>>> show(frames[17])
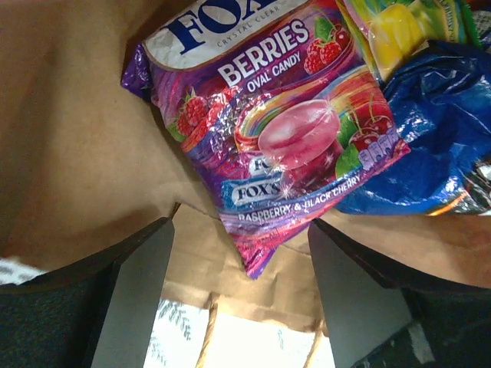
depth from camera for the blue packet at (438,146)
Estimated at 19.5 cm.
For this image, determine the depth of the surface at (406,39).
I'd estimate 18.7 cm.
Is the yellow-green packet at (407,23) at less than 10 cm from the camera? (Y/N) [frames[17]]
N
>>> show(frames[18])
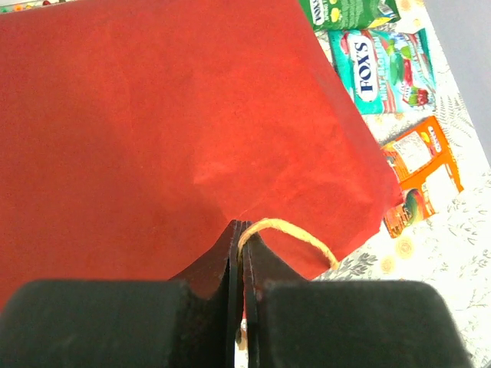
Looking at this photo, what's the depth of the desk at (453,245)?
About 48.3 cm from the camera.
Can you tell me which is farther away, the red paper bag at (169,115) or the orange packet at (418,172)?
It's the orange packet.
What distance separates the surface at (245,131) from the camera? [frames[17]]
15.0 cm, roughly.
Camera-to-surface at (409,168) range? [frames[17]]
Its depth is about 19.9 cm.
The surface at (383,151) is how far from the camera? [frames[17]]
Somewhere near 18.1 cm.
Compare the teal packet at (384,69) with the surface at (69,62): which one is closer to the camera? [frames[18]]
The surface at (69,62) is nearer.
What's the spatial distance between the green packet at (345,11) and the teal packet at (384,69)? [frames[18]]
That's roughly 10.0 cm.
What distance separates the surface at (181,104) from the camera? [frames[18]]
I'd say 20.1 cm.
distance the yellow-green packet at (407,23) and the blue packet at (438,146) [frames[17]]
roughly 8.1 cm
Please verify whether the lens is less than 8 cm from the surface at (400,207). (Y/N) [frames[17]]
N
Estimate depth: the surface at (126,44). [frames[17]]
15.8 cm from the camera.
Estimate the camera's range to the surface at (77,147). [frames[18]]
It's 19.0 cm away.
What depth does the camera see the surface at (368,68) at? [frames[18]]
It's 43.4 cm away.
